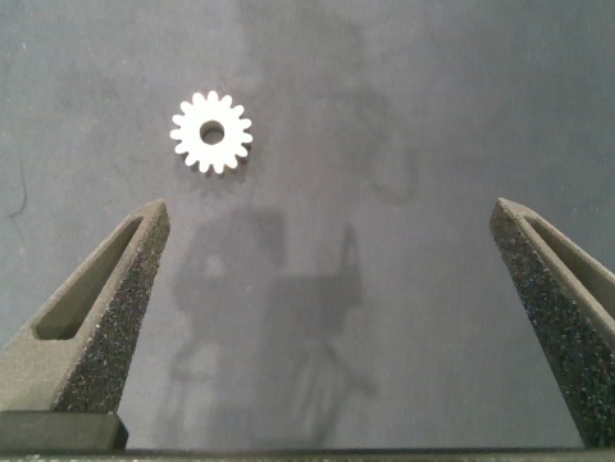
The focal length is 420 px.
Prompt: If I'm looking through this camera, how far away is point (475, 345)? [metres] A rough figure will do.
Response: 0.33 metres.

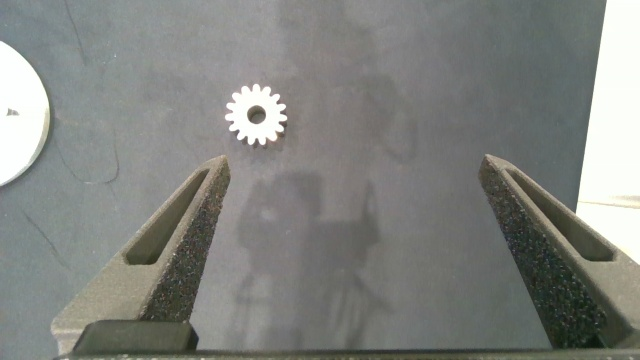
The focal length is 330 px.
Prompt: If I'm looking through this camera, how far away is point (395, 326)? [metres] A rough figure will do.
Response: 0.32 metres.

